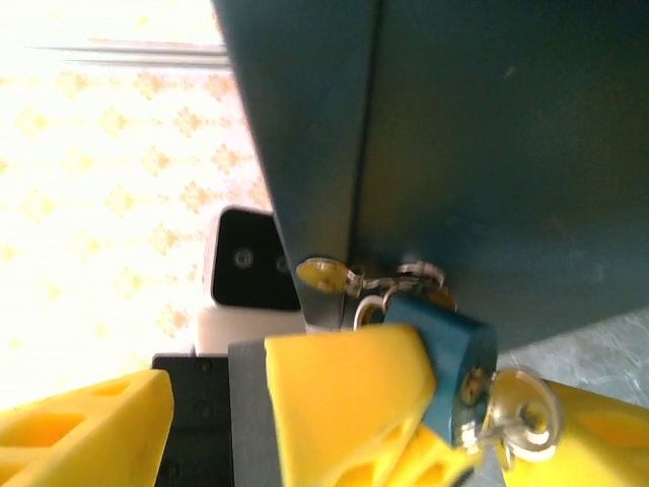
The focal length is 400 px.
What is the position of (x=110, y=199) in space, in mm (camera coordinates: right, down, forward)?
(-374, -70, 673)

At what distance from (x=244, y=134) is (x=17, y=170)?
375 millimetres

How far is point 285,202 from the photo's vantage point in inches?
3.20

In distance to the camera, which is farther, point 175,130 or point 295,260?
point 175,130

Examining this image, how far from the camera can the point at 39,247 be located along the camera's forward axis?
63.3cm

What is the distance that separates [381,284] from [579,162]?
5.6cm

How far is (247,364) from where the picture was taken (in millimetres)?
107

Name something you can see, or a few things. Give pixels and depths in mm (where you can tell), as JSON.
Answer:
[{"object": "silver key", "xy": [519, 404], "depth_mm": 79}, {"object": "blue padlock", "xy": [451, 355], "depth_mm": 74}, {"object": "dark blue box", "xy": [487, 152], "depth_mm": 54}, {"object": "key ring", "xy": [542, 438]}, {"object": "shackle", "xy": [370, 304]}, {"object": "silver latch", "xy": [325, 274], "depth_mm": 106}]

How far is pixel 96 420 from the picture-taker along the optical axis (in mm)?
68

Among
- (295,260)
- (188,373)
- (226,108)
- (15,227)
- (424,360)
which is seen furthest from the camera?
(226,108)

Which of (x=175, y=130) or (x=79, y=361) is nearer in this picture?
(x=79, y=361)

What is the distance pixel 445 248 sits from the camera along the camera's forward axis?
79 mm

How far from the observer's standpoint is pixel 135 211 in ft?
2.24

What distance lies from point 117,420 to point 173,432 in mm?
57

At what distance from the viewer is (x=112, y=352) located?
0.65 m

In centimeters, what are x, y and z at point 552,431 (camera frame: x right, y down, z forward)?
(3.9, 3.3, 6.8)

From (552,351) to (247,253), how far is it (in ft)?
0.51

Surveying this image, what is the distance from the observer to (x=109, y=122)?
68.5 cm
